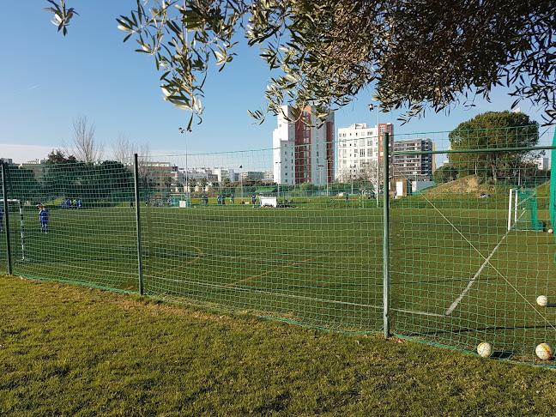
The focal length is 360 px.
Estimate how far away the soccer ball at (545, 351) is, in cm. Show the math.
Edges: (535, 351), (553, 351)
Real size: about 19.5 cm
Apparent size = 553 - 535 = 18 px
Depth = focal length * real size / apparent size = 360 * 19.5 / 18 = 390.0 cm
